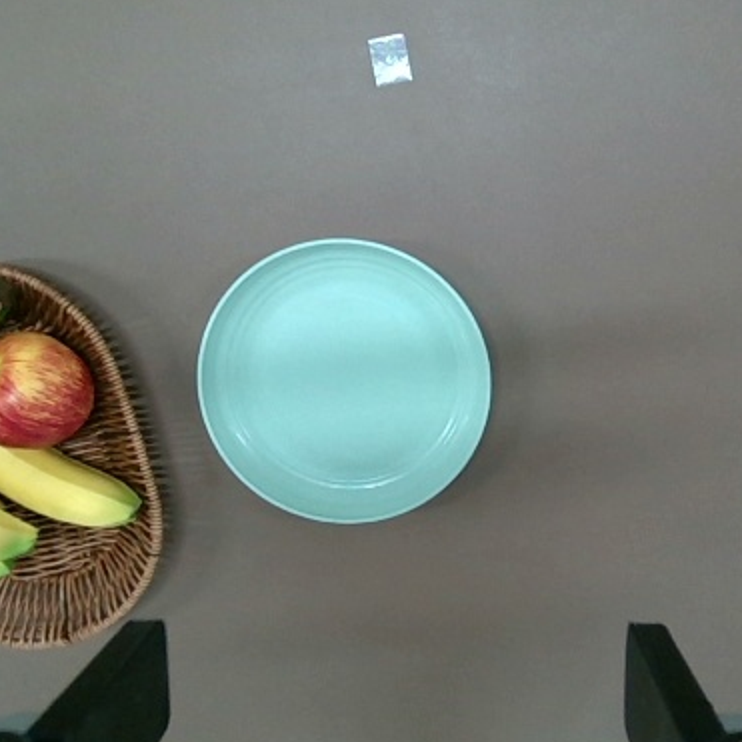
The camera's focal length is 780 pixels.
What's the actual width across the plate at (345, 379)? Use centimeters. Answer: Best guess: 19.9 centimeters.
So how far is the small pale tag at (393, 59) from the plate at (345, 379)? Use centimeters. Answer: Roughly 21.6 centimeters.
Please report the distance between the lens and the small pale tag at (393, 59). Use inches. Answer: 19.8 inches or so.
